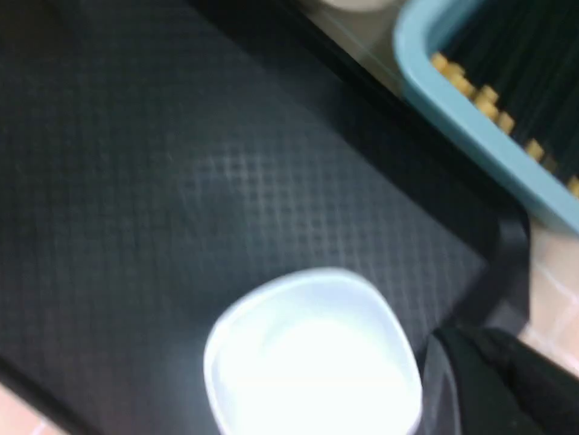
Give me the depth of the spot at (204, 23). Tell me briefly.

The depth is 0.371 m.

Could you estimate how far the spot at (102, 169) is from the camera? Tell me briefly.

Maybe 0.354 m.

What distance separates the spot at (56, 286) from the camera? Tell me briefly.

It's 0.344 m away.

